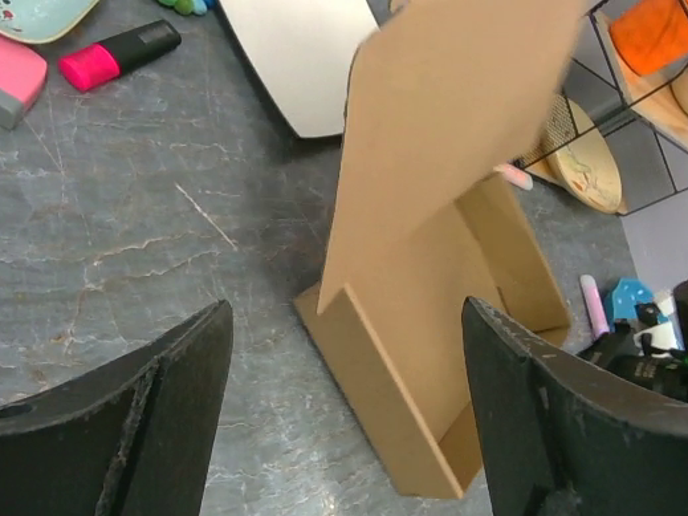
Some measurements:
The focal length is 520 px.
Let me know whether the white square plate at column 285, row 32 is farther from the camera than 100 cm. (Y/N) N
Tell me the depth offset from point column 69, row 460 to point column 198, row 319. (Unit: cm) about 6.4 cm
is point column 204, row 222 behind point column 586, row 423 depth-wise
(Y/N) Y
Estimate the distance between the camera and point column 76, row 65. (Unit: cm) about 35.7 cm
Could you tell me how far apart the white square plate at column 285, row 32 and point column 198, row 319 really are (cm)? about 43.8 cm
What depth does the camera see point column 73, row 295 at (cm)? about 32.2 cm
Could you work out the distance between point column 204, row 222 and point column 668, row 427 (cm)? about 36.5 cm
